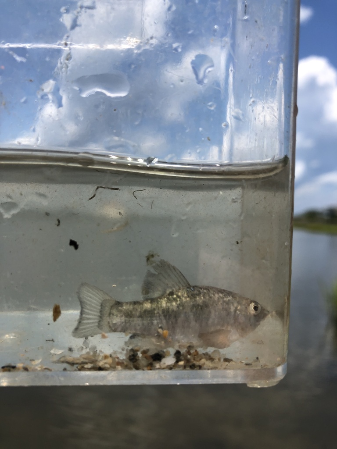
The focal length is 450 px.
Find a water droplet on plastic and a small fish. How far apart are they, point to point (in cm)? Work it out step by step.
Water droplet on plastic: at (103, 84), depth ≈ 10.5 cm
Small fish: at (170, 310), depth ≈ 10.4 cm
Offset in the image plane ≈ 5.5 cm
Depth offset = 10.5 − 10.4 = 0.1 cm
Straight-line distance = √(offset in the image plane² + depth offset²) = √(5.5² + 0.1²) = 5.5 cm
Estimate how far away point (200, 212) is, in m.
0.11
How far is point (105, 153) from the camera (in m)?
0.10
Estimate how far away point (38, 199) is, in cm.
10.6
